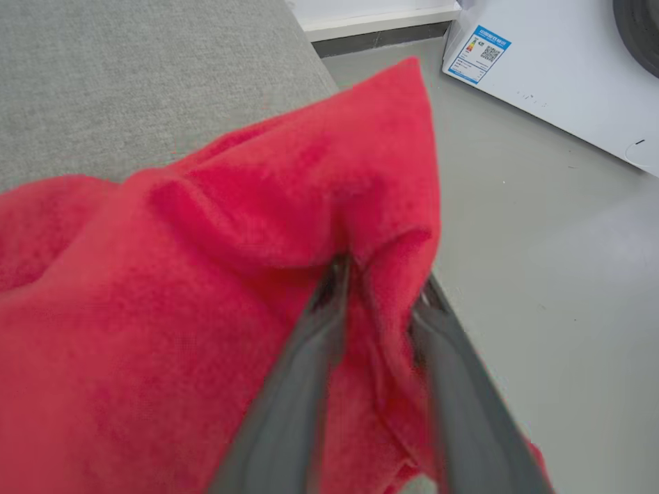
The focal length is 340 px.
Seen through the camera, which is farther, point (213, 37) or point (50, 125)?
point (213, 37)

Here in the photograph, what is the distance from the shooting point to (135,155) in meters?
0.146

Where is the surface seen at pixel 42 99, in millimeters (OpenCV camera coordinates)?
(-114, -59, 144)

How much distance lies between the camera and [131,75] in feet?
0.517

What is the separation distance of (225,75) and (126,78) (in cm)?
4.2

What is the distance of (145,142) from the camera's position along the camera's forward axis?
0.487ft

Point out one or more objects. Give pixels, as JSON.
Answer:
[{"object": "white washing machine", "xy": [591, 89]}]

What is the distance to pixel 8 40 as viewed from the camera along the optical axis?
0.493 ft

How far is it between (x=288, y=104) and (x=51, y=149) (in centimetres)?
9.9

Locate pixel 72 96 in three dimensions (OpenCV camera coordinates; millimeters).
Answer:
(-105, -62, 148)

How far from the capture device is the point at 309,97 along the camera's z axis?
0.600 feet

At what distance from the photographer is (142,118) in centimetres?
15.2

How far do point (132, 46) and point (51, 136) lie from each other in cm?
5.7

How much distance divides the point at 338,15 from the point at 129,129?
0.496 meters

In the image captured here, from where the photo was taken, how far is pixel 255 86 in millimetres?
175

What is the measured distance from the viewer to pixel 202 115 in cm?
16.0
